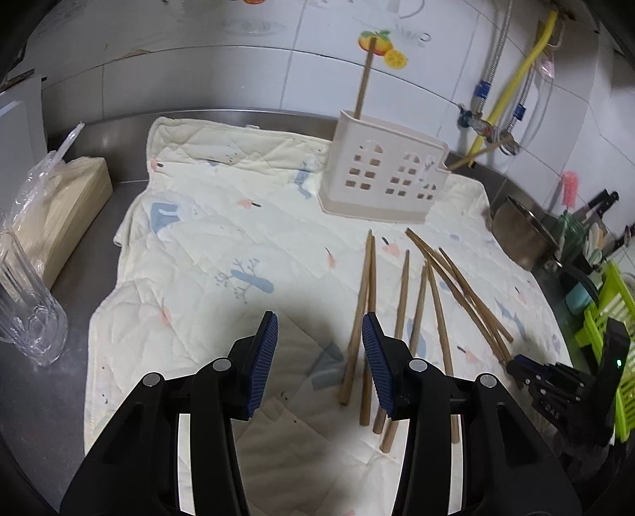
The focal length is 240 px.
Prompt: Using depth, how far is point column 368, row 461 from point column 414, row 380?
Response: around 5.1 inches

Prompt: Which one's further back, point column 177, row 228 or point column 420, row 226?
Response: point column 420, row 226

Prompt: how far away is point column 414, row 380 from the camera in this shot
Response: around 2.8 inches

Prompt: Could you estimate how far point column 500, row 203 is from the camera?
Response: around 22.2 inches

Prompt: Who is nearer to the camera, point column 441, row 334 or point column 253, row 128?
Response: point column 441, row 334

